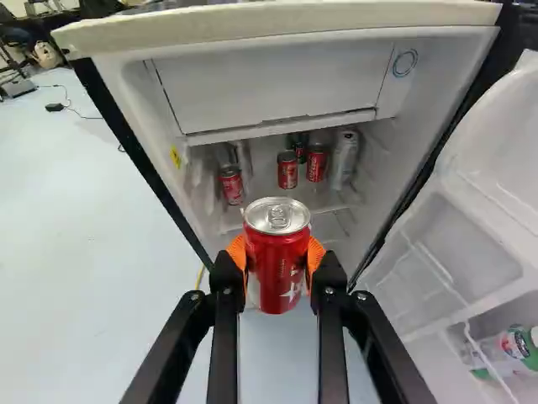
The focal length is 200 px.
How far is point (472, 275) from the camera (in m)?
0.254
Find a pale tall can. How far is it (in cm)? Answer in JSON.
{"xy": [343, 159], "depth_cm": 51.3}
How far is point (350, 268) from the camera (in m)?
0.692
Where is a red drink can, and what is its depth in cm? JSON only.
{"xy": [276, 257], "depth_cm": 16.5}
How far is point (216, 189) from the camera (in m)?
0.505
